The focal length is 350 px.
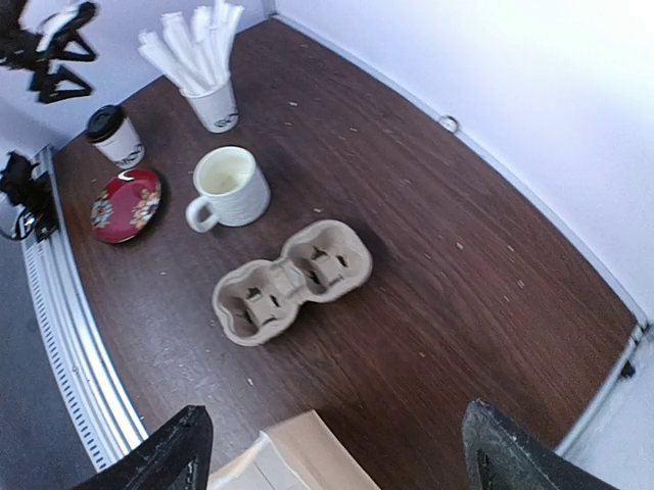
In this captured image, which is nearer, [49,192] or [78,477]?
[78,477]

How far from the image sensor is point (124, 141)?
21.56 inches

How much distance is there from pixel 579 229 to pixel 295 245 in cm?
47.6

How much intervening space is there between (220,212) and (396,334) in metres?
0.308

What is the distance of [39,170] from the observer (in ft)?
2.087

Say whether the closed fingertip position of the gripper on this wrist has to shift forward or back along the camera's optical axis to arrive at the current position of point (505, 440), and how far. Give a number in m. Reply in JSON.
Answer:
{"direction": "back", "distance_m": 0.023}

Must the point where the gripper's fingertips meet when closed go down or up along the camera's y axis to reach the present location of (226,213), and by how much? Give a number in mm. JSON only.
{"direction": "up", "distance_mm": 97}

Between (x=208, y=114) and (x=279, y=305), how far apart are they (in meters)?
0.367

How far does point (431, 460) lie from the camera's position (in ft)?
1.232

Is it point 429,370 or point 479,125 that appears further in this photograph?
point 479,125

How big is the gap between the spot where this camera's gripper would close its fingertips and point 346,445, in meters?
0.363

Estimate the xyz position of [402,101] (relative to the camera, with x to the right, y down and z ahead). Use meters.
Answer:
(0.137, -0.276, 0.631)

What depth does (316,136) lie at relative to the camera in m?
0.602

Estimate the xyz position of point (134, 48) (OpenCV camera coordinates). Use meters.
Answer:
(-0.497, -0.488, 0.679)

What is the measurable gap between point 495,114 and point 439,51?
0.484ft

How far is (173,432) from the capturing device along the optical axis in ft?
0.242

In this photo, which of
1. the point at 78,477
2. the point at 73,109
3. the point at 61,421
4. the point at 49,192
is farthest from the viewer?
the point at 73,109

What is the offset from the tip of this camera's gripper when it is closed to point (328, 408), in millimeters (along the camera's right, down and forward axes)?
(-6, 161, 323)

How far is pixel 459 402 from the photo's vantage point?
406 mm

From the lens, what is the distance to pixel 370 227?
1.705 feet

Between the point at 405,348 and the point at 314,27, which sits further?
the point at 314,27

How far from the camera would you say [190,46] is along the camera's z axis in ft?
1.623

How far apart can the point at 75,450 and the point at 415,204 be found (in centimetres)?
68.9

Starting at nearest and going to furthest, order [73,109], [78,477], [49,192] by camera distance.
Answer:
[78,477], [49,192], [73,109]

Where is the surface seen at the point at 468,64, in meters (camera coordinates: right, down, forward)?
(0.227, -0.297, 0.496)

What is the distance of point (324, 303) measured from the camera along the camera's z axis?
474 millimetres

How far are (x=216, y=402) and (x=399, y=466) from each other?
0.845ft
